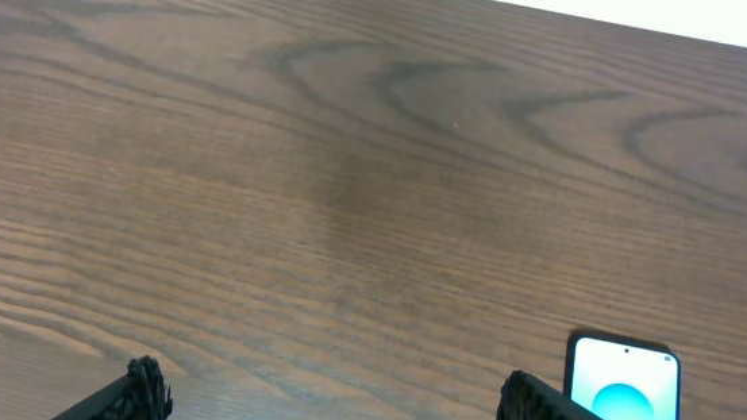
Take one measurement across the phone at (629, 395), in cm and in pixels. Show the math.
Physical span ≈ 7.7 cm
Endpoints: (565, 382), (679, 406)
Apparent span = sqrt((679 - 565)^2 + (406 - 382)^2) = 116 px
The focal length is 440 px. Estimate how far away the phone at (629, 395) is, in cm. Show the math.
Distance = focal length * physical span / apparent span = 440 * 7.7 / 116 = 29.2 cm
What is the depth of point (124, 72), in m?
0.354
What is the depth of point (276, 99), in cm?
35.1
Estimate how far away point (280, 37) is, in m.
0.363
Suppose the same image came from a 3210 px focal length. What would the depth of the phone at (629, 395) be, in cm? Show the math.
Distance = focal length * physical span / apparent span = 3210 * 7.7 / 116 = 213.1 cm
